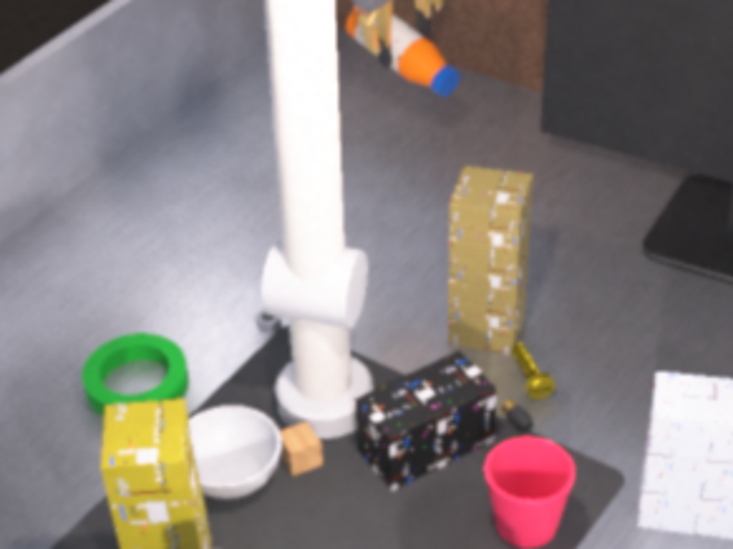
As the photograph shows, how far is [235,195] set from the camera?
175.6cm

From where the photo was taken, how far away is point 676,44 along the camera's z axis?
1.541m

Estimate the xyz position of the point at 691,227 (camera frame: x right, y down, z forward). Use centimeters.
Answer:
(36.9, -5.2, 165.4)

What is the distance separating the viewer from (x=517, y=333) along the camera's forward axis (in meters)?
1.527

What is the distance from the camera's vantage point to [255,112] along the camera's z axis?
1892 mm

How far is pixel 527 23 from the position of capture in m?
1.842

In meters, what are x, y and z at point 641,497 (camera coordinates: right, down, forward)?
(0.254, 0.207, 1.325)

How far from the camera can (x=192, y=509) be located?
3.944ft

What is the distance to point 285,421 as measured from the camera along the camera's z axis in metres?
1.446

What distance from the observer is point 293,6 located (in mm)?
1152

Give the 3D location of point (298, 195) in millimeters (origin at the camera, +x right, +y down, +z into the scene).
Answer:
(-61, -71, 1266)

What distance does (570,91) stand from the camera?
1.644 metres
